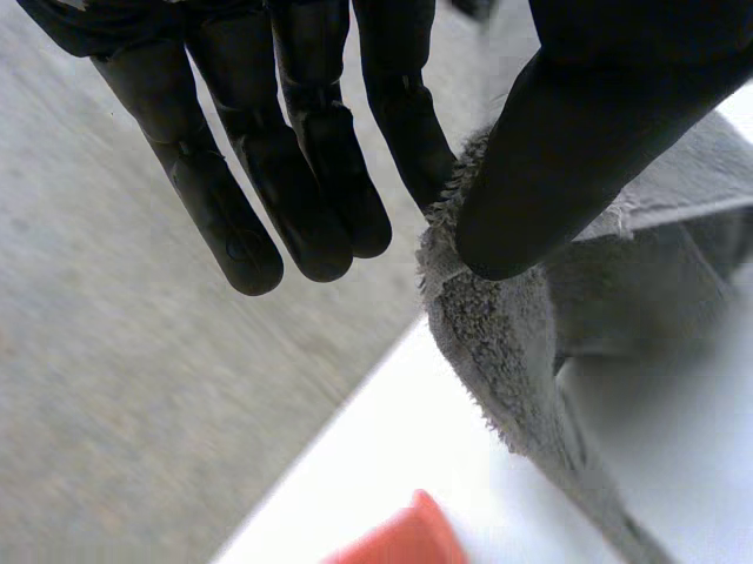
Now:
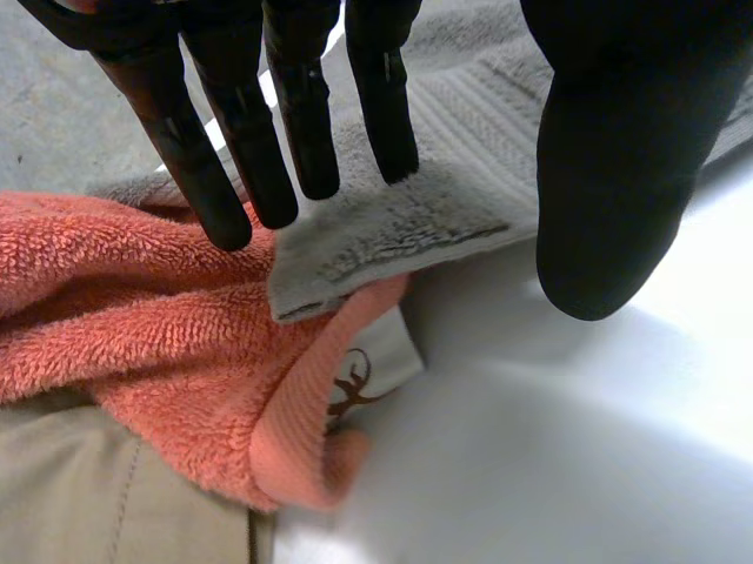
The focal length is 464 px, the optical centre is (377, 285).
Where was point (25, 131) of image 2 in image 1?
[207, 449]
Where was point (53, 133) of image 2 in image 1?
[226, 446]
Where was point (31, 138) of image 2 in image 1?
[210, 454]
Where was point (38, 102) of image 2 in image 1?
[217, 425]
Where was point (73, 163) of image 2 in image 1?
[238, 468]
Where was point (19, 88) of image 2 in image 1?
[206, 418]
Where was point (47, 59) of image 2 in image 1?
[226, 391]
